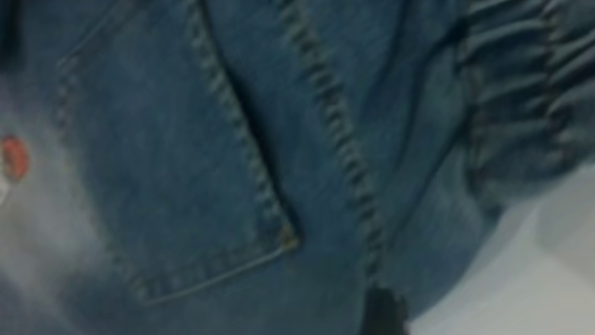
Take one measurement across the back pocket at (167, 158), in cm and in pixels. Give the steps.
True span ≈ 12.6 cm
Edge pixels: (110, 9), (216, 283)
Apparent span = √((216 − 110)² + (283 − 9)²) = 294 px
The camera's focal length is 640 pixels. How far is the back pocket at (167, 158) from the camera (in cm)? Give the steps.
Depth = focal length × true span / apparent span = 640 × 12.6 / 294 = 27.4 cm
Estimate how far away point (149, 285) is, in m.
0.298
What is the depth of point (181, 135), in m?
0.262
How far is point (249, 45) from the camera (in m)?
0.225
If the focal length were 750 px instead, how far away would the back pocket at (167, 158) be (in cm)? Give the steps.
Depth = focal length × true span / apparent span = 750 × 12.6 / 294 = 32.1 cm
